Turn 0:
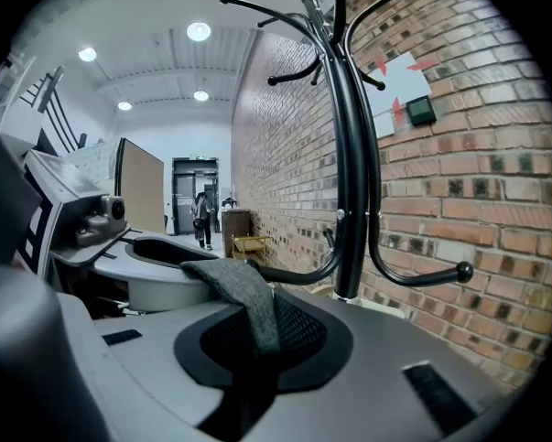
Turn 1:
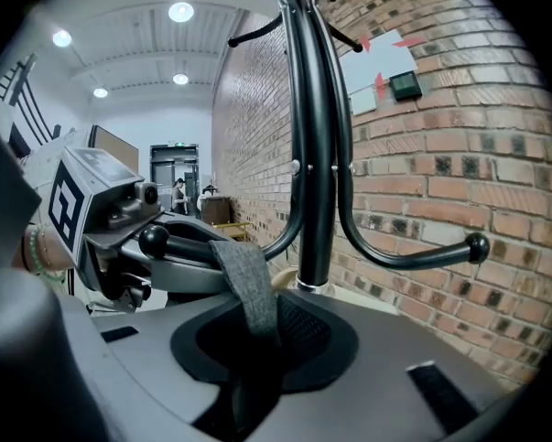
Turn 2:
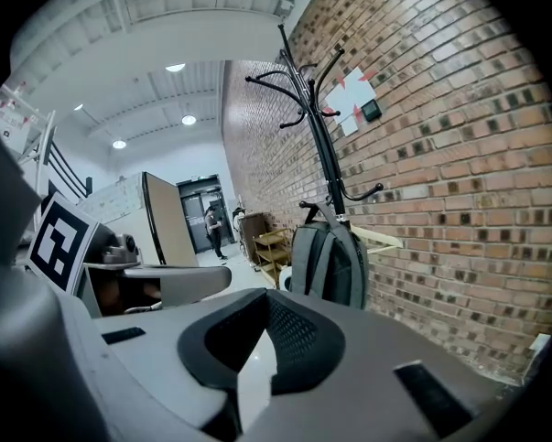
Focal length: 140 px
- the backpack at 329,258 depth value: 319 mm
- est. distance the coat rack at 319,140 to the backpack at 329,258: 357 mm
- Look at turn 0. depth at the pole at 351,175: 140 mm
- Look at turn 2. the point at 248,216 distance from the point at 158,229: 1306 mm
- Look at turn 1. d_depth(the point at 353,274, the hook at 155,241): 411 mm
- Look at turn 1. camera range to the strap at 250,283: 80 mm
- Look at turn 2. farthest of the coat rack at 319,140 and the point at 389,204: the point at 389,204
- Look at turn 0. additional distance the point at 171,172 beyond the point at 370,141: 4259 mm
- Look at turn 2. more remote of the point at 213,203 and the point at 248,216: the point at 213,203
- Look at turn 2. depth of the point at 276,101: 1130 mm
